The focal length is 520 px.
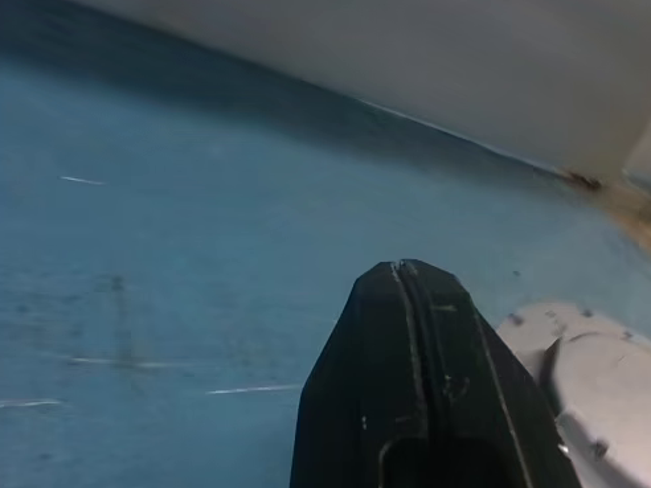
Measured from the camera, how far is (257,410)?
19.2 centimetres

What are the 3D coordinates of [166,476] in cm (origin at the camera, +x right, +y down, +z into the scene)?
(-4.8, 7.0, 15.7)

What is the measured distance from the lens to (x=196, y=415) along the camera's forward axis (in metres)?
0.18

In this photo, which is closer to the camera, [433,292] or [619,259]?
[433,292]

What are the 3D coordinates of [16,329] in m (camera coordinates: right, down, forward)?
(-0.103, 0.029, 0.176)

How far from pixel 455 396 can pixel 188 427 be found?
13.5 centimetres

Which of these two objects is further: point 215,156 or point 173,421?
point 215,156

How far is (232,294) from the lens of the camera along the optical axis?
236mm

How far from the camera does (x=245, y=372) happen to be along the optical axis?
204 mm

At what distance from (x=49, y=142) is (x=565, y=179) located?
2.396ft

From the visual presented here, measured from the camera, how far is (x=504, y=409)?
0.205 ft

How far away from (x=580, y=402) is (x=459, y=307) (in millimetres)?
60

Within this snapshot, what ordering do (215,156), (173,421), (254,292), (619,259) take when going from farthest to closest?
(619,259)
(215,156)
(254,292)
(173,421)

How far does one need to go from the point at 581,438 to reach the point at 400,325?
2.63 inches

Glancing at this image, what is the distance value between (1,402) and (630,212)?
0.90 meters

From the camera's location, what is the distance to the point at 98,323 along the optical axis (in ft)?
0.63

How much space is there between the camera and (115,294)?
20.7 cm

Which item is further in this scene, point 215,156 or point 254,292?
point 215,156

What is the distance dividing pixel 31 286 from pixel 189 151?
0.509 ft

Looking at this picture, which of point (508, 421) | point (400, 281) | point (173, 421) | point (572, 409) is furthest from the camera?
point (173, 421)

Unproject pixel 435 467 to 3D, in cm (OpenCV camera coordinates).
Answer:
(1.3, 2.7, 6.2)

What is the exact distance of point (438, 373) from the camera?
6.5 centimetres

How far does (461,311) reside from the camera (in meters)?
0.07
